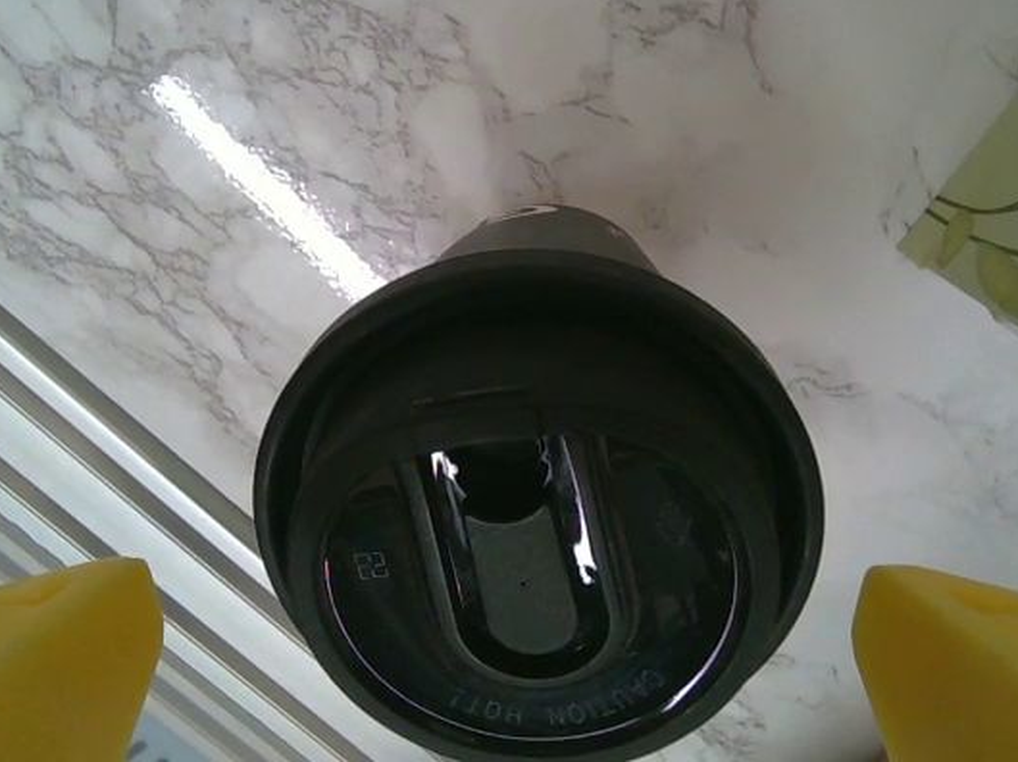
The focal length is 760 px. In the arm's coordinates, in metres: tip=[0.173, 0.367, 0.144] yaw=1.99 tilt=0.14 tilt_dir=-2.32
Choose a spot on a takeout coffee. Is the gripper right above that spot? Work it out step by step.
Takeout coffee: pixel (537, 570)
Where the gripper would land: (511, 547)
Gap right in the image ~ 0.004 m
Gap up in the image ~ -0.004 m
Image right, in the arm's axes = (cos(yaw), sin(yaw)) = (cos(1.99), sin(1.99)) = (-0.407, 0.913)
Image up, in the arm's axes = (-sin(yaw), cos(yaw)) = (-0.913, -0.407)
Move = gap right * image right + gap up * image up = 0.004 * (-0.407, 0.913) + (-0.004) * (-0.913, -0.407) = (0.002, 0.005) m
New position = tip + move = (0.173, 0.367) + (0.002, 0.005) = (0.175, 0.372) m
Length of the move = sqrt(0.002**2 + 0.005**2) = 0.005 m
Lined up (within 0.02 m)? 0.005 < 0.02, so yes
